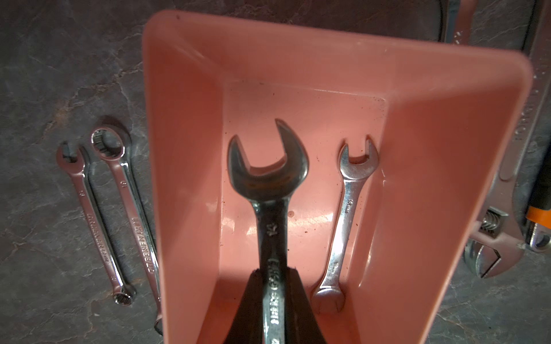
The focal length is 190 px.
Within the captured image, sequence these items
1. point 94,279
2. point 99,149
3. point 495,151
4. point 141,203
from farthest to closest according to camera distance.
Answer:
point 94,279 → point 141,203 → point 99,149 → point 495,151

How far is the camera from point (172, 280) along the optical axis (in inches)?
4.53

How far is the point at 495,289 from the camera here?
206 millimetres

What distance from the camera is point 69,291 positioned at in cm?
22.0

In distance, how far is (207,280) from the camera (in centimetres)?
17.6

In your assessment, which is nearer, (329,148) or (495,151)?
(495,151)

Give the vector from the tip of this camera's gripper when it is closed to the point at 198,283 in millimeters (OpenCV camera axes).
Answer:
(-60, 34, 59)

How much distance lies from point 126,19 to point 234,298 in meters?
0.26

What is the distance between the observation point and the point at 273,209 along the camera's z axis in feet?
0.25

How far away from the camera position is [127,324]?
0.23 m

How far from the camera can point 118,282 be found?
208mm

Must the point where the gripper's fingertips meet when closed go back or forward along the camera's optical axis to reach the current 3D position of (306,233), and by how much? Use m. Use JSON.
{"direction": "forward", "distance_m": 0.091}

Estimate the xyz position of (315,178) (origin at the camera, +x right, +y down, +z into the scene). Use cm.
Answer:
(3.7, 0.7, 17.2)

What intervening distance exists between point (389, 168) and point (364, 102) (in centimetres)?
5.3

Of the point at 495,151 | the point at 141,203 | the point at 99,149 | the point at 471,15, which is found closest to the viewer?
the point at 495,151

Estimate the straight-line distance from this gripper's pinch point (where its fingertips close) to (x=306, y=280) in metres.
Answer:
0.12

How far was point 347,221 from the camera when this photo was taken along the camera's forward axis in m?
0.18

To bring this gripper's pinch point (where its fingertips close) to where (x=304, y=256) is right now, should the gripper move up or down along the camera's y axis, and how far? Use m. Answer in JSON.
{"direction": "down", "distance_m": 0.031}

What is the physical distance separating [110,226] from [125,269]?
0.161ft

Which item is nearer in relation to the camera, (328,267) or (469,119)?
(469,119)

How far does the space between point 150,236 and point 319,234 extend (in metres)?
0.17

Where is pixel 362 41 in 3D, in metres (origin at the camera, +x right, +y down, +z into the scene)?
(0.033, -0.044, 0.071)

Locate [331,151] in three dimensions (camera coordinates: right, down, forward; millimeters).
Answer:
(50, -15, 166)

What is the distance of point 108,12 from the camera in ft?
0.48

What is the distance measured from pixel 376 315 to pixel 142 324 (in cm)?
25.9

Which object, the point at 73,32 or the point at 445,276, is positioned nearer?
the point at 445,276

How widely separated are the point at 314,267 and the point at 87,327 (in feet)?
0.93
